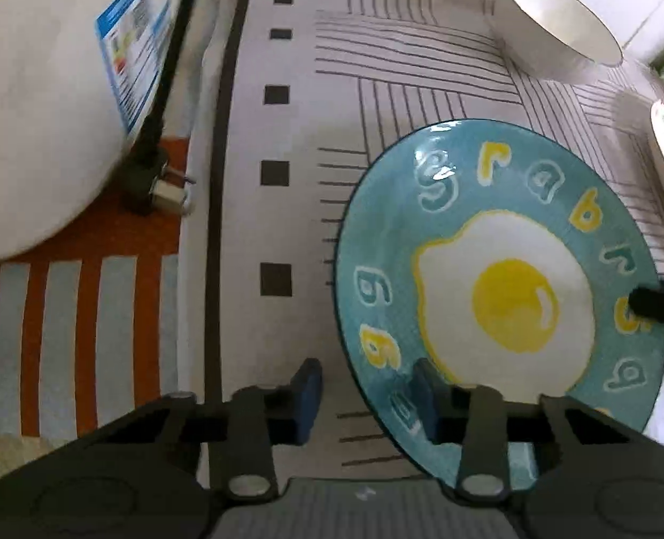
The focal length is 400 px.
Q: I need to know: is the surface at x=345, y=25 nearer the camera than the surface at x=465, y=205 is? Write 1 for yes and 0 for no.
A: 0
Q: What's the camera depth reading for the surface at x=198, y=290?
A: About 182 millimetres.
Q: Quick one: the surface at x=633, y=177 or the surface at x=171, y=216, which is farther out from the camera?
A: The surface at x=633, y=177.
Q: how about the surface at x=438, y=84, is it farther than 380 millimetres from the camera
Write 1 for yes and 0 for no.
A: 0
